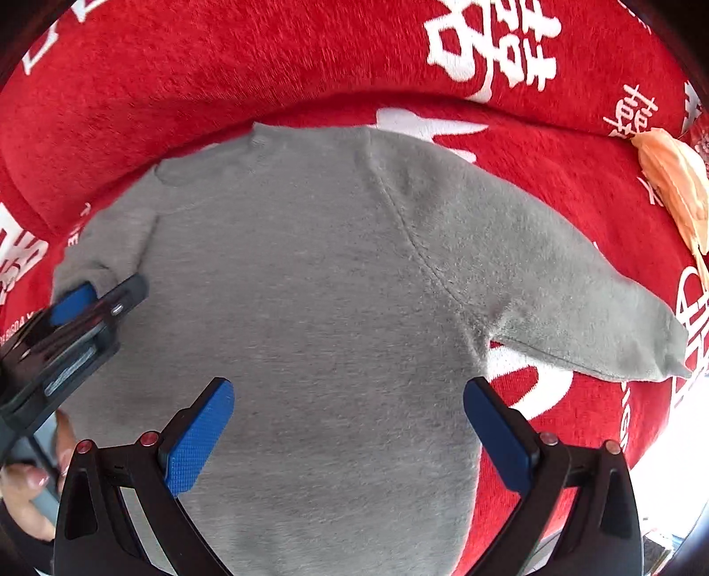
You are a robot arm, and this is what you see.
- The spot at pixel (x=341, y=227): more than 8 cm from the lens or not? (Y/N)
- Y
- Camera-wise, the spot at pixel (x=541, y=167) or the spot at pixel (x=232, y=516), which is closer? Tell me briefly.
- The spot at pixel (x=232, y=516) is in front.
- Tell me how far into the scene the gray sweater located at (x=310, y=310) sits, measured from the camera. Tell me briefly.
- It's about 17.8 cm away.
- i need the depth for the spot at pixel (x=336, y=67)
Tell me briefly.
- Maybe 16.4 cm.
- Between the spot at pixel (x=541, y=167) and the gray sweater located at (x=310, y=310), what's the distance? Tell me briefly.
- Best guess: 26.9 cm.
- How distant is the spot at pixel (x=232, y=516) from the spot at pixel (x=402, y=389)? Tell me briefly.
- Around 15.8 cm, point to point.
